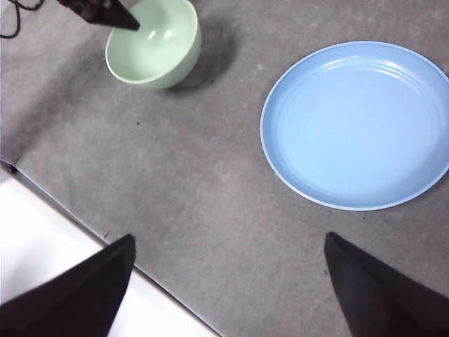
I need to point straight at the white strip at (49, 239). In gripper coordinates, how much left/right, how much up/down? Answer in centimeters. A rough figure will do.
Move the gripper 24 centimeters left and 17 centimeters down.

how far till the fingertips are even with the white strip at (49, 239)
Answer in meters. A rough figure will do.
0.26 meters more.

